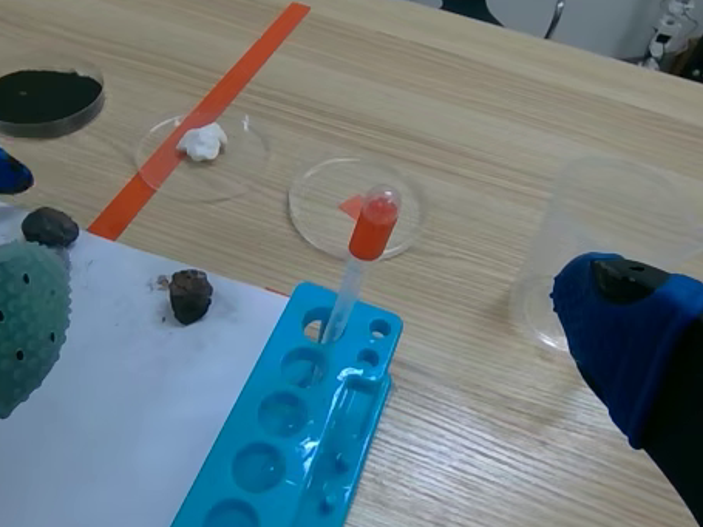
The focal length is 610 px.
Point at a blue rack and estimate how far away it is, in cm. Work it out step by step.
Position in the image: (285, 462)
Edges: (212, 449), (343, 518)
Apparent size = sqrt((343 - 212)^2 + (518 - 449)^2) = 148 px
Physical size: about 5.7 cm
Distance from the camera = focal length * physical size / apparent size = 610 * 5.7 / 148 = 23.5 cm
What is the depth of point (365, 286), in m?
0.368
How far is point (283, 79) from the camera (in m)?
0.489
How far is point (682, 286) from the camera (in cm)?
9.0
